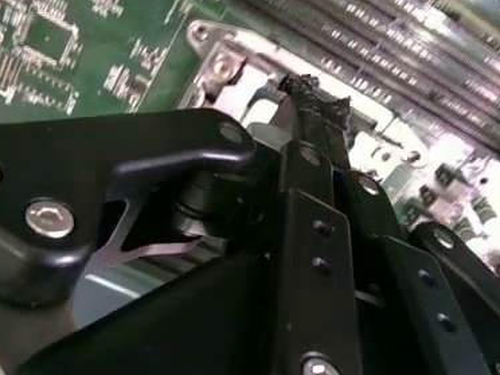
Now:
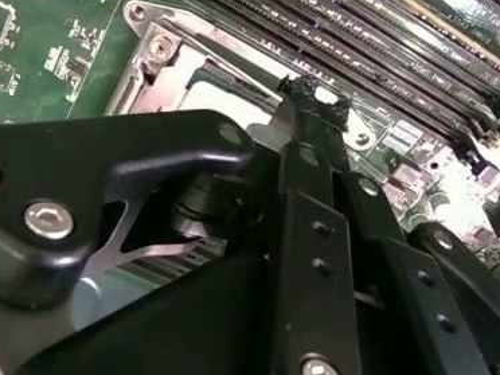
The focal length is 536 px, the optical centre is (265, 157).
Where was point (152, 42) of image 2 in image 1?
[215, 62]
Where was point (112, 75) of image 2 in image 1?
[171, 94]
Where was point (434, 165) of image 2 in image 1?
[484, 181]
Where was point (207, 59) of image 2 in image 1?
[269, 79]
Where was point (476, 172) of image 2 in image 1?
out of view
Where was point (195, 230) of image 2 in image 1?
on the gripper
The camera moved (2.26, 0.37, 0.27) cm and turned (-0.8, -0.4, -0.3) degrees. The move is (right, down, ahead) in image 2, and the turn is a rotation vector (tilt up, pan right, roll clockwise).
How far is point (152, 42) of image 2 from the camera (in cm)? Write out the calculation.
In image 1: (215, 62)
Lens distortion: small
Corrected for the turn = (215, 62) rotated by (0.8, 0.4, 0.3) degrees = (219, 54)
Parallax in x = 219 − 152 = 67 px
Pixels from centre = 219 − 265 = -46 px
Depth = (focal length × move right − pixels from centre × move ahead) ÷ parallax = (536 × 2.26 − (-46) × 0.27) ÷ 67 = (1211.36 − (-12.42)) ÷ 67 = 1223.78 ÷ 67 = 18.3 cm
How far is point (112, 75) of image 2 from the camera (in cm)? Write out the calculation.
In image 1: (171, 94)
Lens distortion: small
Corrected for the turn = (171, 94) rotated by (0.8, 0.4, 0.3) degrees = (175, 86)
Parallax in x = 175 − 112 = 63 px
Pixels from centre = 175 − 265 = -90 px
Depth = (focal length × move right − pixels from centre × move ahead) ÷ parallax = (536 × 2.26 − (-90) × 0.27) ÷ 63 = (1211.36 − (-24.3)) ÷ 63 = 1235.66 ÷ 63 = 19.6 cm
